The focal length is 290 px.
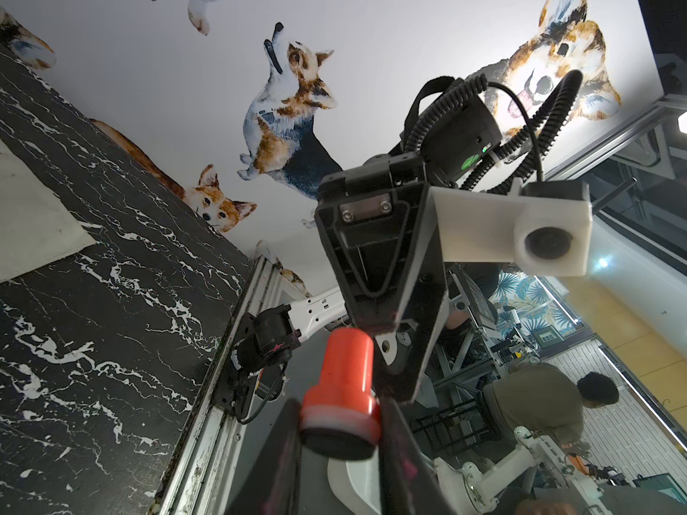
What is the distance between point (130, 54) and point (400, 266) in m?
0.726

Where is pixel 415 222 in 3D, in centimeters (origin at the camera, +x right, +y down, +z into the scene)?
(3.6, -1.7, 14.4)

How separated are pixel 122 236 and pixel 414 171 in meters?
0.545

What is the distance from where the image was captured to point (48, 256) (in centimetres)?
39.6

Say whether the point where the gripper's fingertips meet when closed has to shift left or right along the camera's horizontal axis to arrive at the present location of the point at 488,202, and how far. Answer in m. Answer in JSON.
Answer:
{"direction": "right", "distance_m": 0.082}

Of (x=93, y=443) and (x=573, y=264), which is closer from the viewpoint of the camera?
(x=573, y=264)

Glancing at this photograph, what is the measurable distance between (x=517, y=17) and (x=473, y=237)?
567 millimetres

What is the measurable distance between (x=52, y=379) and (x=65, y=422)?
0.162 feet

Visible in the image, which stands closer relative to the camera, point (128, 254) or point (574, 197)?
point (574, 197)

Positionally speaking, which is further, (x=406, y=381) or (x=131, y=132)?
(x=131, y=132)

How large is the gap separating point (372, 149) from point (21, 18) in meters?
0.709

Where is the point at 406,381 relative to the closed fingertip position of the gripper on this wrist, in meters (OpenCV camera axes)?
(0.030, 0.007, 0.043)

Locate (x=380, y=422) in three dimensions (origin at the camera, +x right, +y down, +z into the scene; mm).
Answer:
(11, 45, 85)

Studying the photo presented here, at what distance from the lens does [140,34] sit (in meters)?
0.543

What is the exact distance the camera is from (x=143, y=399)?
0.402m

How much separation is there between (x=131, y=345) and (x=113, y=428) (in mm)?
105

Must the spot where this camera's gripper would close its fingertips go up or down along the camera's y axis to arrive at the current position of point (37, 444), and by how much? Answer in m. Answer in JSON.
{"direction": "down", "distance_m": 0.136}

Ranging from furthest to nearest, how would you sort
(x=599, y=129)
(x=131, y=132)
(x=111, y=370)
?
(x=131, y=132), (x=599, y=129), (x=111, y=370)

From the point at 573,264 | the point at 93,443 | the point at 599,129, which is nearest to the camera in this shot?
the point at 573,264

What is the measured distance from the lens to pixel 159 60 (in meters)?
0.565

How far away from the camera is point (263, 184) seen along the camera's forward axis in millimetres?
693

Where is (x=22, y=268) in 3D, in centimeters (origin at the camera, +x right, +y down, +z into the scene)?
(-40.8, 1.3, 36.6)

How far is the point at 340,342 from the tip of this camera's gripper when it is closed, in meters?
0.021

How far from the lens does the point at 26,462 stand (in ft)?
0.969

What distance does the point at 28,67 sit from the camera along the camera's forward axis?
0.530 meters

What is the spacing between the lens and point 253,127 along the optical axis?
626 millimetres

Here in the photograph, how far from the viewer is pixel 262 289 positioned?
72.3 centimetres
